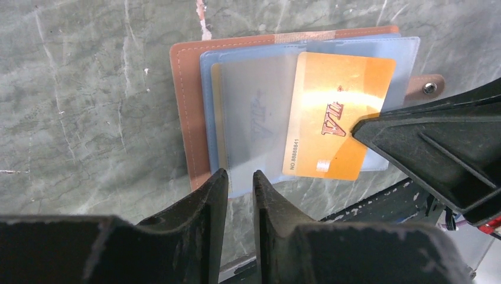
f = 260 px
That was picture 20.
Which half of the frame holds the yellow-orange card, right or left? right
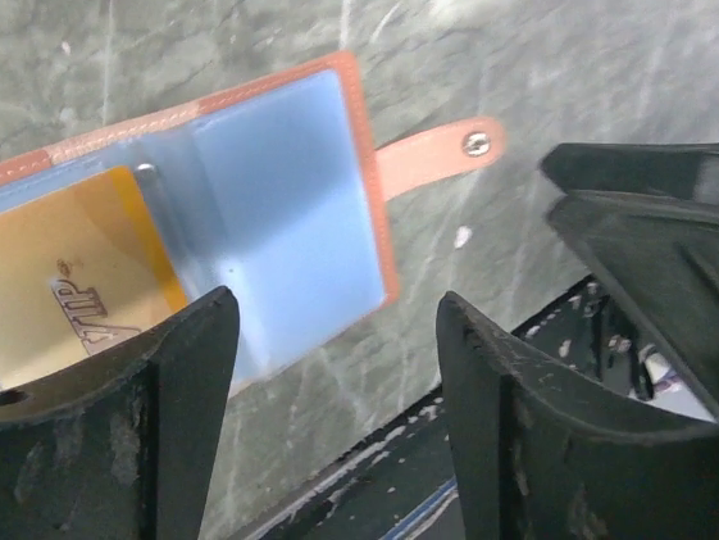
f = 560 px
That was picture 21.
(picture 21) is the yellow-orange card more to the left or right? left
